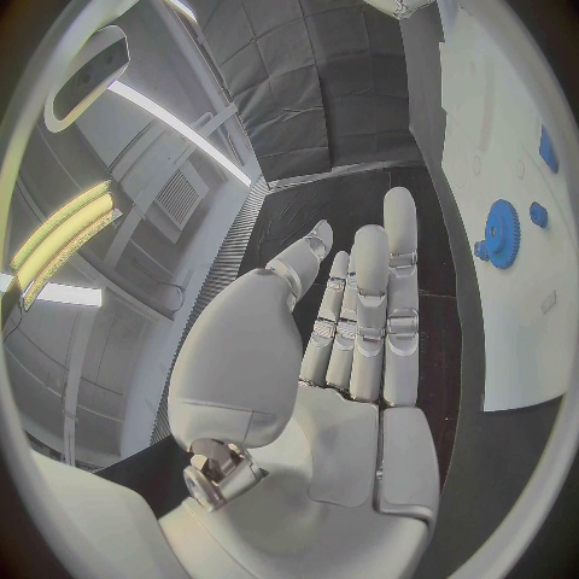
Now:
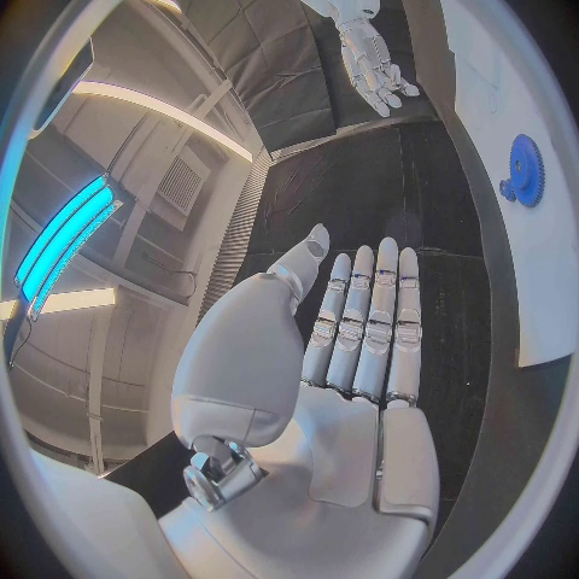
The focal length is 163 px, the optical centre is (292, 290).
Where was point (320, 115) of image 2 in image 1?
[317, 152]
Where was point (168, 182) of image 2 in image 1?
[166, 193]
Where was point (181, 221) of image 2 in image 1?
[175, 233]
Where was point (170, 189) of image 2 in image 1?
[168, 201]
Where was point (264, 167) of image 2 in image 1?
[261, 194]
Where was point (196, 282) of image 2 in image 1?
[183, 298]
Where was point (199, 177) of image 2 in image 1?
[197, 194]
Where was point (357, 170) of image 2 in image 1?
[348, 209]
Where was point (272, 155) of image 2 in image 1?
[269, 184]
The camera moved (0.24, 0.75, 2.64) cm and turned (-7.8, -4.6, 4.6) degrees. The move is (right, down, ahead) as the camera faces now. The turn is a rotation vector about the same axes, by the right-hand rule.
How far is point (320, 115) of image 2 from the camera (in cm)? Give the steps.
In image 1: (317, 152)
Lens distortion: too large to triangulate
Estimated depth: about 91.8 cm
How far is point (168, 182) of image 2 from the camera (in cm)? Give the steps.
In image 1: (166, 193)
Lens distortion: too large to triangulate
Estimated depth: about 132.3 cm
